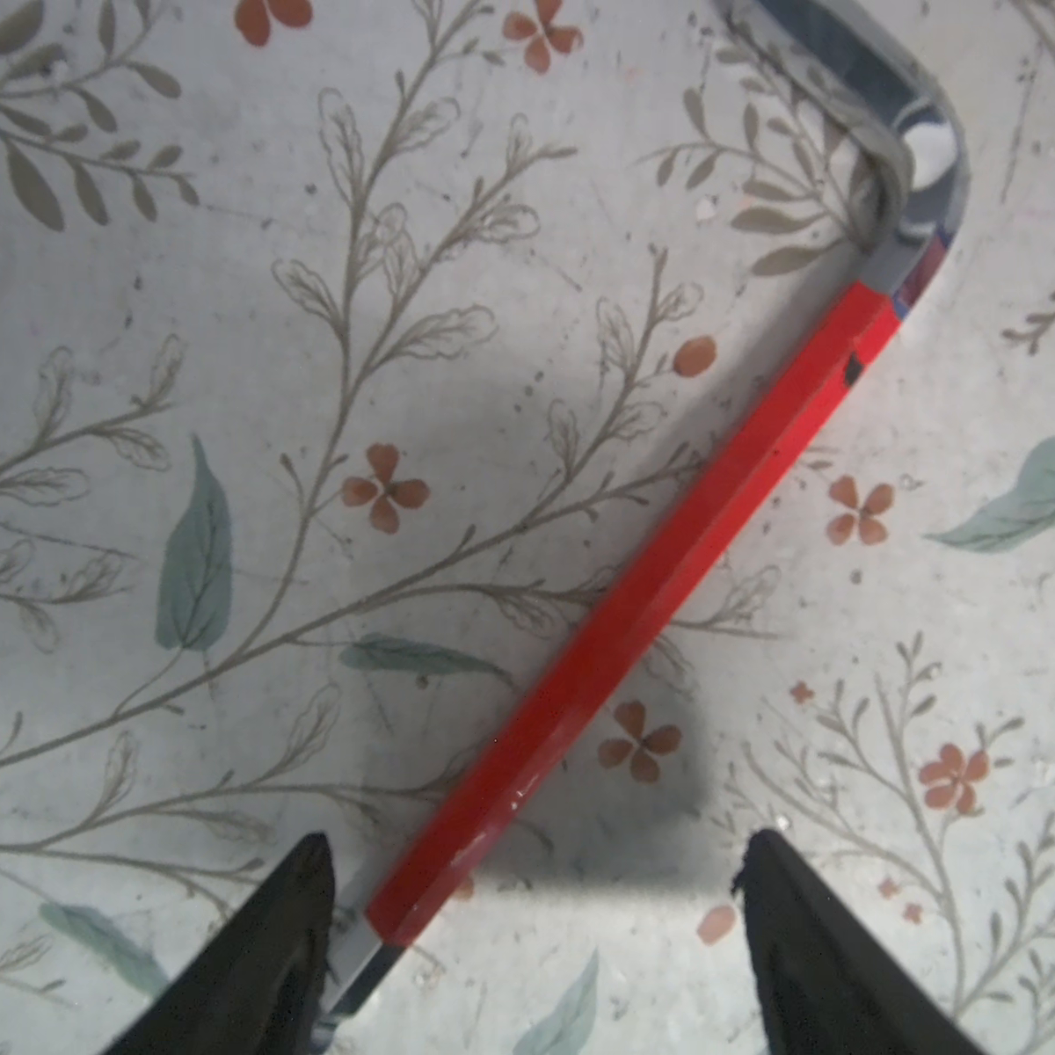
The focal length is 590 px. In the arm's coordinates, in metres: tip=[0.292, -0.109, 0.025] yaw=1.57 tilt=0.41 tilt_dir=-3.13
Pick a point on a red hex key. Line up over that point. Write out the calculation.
Red hex key: pixel (626, 621)
Where the gripper would land: (533, 818)
Error right in the picture ≈ 0.015 m
Error up in the picture ≈ 0.036 m
Picture right, in the arm's axes = (cos(yaw), sin(yaw)) = (cos(1.57), sin(1.57)) = (0.001, 1.000)
Picture up, in the arm's axes = (-sin(yaw), cos(yaw)) = (-1.000, 0.001)
Move = error right × picture right + error up × picture up = 0.015 × (0.001, 1.000) + 0.036 × (-1.000, 0.001) = (-0.036, 0.015) m
Target = tip + move = (0.292, -0.109) + (-0.036, 0.015) = (0.256, -0.094) m
Distance to move = √((-0.036)² + 0.015²) = 0.039 m
Lined up to begin with (within 0.02 m)? 0.039 ≥ 0.02, so no
